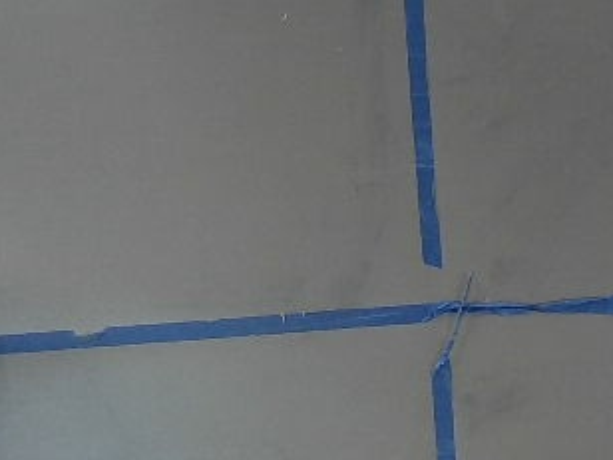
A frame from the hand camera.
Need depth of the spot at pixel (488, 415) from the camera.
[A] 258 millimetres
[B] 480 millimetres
[B]
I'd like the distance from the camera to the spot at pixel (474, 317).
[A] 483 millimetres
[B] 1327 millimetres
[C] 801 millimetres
[A]
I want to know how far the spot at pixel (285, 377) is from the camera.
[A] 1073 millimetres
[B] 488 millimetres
[B]
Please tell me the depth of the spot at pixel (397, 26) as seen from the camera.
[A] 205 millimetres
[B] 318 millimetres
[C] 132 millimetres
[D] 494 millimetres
[D]
